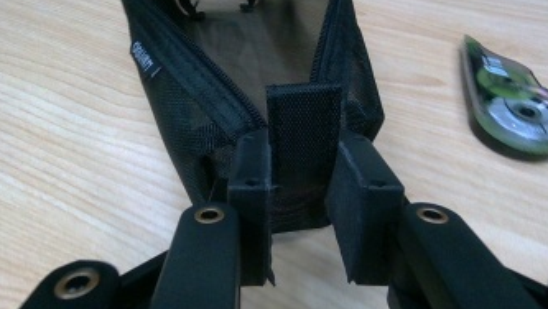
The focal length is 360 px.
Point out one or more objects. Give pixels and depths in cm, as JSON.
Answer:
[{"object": "pouch", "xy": [246, 53], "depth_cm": 24.2}, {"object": "tape dispenser", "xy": [517, 109], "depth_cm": 19.0}]

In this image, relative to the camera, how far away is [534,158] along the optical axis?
186 mm

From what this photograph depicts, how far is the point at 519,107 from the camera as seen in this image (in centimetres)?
19.1

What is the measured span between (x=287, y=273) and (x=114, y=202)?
0.085 metres

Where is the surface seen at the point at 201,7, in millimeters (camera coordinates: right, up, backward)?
(-58, 117, -279)

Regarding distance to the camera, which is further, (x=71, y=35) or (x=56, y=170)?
(x=71, y=35)

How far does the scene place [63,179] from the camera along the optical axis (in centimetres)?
17.1

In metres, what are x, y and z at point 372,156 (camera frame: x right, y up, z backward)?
(0.024, -0.001, -0.086)

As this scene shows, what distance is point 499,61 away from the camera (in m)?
0.218

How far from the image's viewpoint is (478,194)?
17.1 cm

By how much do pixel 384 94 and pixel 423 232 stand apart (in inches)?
6.41

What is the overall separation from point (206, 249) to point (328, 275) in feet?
0.312

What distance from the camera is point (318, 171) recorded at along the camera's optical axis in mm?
96

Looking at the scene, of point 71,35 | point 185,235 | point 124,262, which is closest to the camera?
point 185,235

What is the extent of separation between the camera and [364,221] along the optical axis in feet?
0.250

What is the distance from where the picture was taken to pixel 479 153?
18.8 centimetres

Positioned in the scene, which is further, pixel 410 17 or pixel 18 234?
pixel 410 17

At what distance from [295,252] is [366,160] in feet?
0.252
